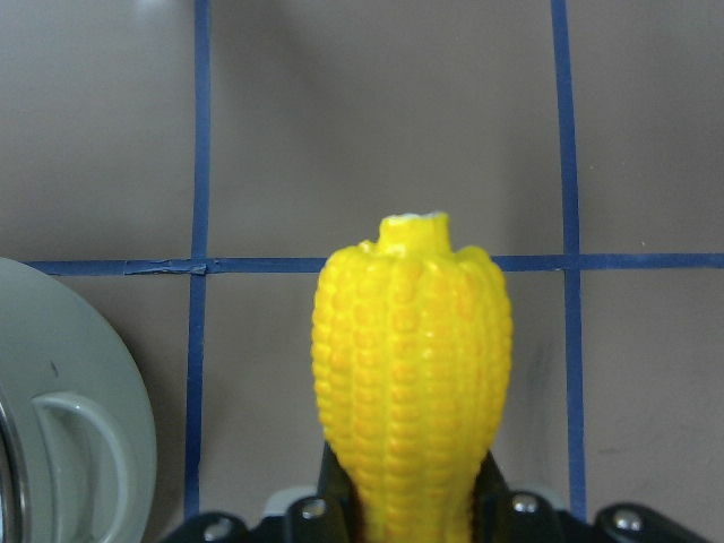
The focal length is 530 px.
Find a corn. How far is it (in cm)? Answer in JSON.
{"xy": [413, 325], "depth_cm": 12.4}
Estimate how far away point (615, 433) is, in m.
0.32
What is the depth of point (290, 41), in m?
0.35
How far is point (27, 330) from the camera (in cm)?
24.1
